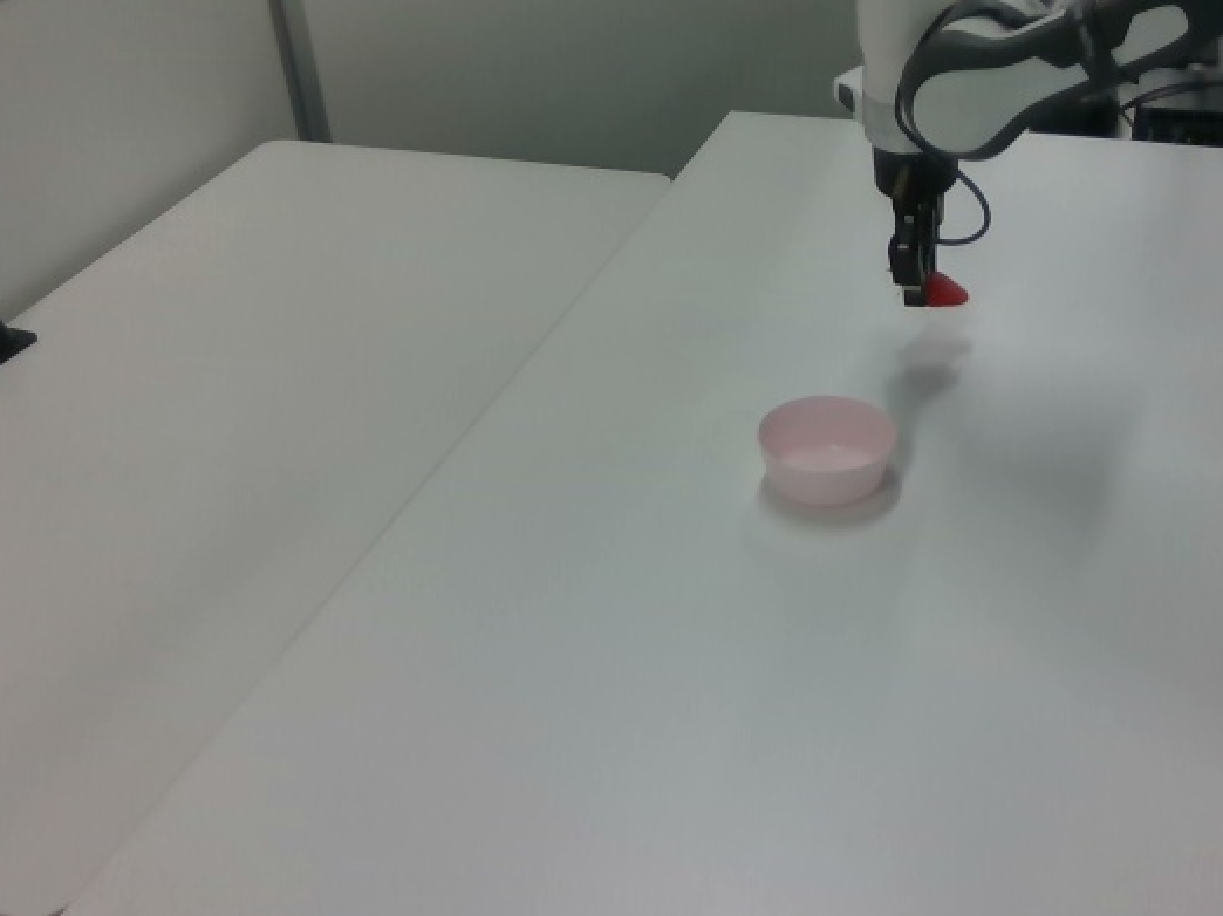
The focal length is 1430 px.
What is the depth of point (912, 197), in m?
1.266
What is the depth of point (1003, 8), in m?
1.082
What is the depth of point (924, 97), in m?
1.075
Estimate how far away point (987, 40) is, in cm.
104.9
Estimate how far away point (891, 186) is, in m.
1.268
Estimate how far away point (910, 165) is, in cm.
125.1
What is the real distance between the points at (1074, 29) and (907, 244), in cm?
29.9
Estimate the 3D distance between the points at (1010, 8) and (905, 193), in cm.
21.3
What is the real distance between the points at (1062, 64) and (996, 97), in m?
0.053
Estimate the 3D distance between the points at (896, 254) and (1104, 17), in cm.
32.8
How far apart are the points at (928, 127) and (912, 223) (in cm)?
19.8
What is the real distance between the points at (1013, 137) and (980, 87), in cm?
5.1
